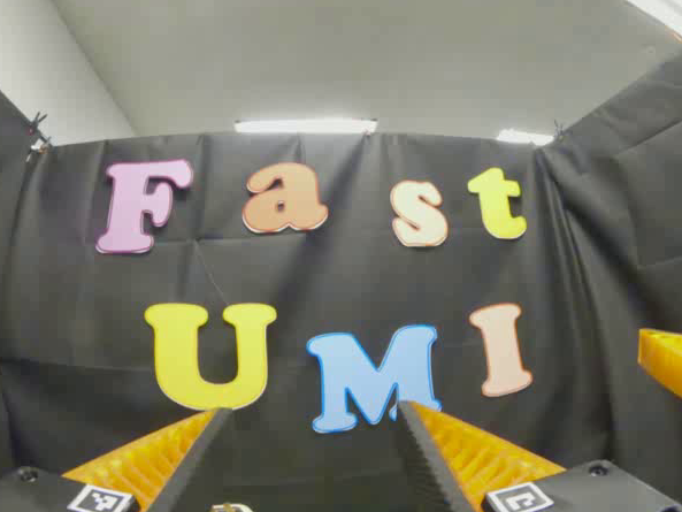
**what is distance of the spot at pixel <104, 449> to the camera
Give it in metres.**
Maybe 0.728 metres.

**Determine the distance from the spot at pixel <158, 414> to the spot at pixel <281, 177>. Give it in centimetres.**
Looks like 88.7 centimetres.

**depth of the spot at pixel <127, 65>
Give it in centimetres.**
About 218.0 centimetres from the camera.

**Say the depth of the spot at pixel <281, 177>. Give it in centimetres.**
Roughly 113.1 centimetres from the viewpoint.

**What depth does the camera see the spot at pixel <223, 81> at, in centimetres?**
Approximately 255.0 centimetres.

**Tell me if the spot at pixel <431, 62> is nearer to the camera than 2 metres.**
no

